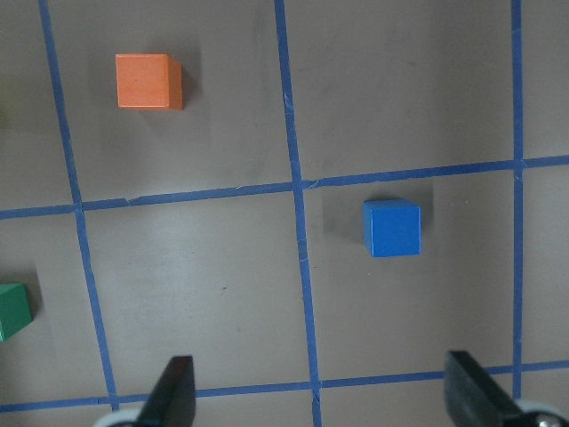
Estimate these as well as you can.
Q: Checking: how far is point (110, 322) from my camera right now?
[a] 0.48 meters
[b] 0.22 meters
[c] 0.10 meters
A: a
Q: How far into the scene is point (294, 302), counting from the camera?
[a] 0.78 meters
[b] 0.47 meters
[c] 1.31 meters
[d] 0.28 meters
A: b
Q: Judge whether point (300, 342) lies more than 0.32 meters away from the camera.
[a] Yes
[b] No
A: a
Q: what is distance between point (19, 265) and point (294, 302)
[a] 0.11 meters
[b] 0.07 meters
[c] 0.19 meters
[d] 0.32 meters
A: d
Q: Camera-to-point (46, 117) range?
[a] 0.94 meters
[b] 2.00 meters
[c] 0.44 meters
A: c
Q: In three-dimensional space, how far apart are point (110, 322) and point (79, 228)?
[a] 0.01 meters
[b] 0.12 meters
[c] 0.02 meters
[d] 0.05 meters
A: b
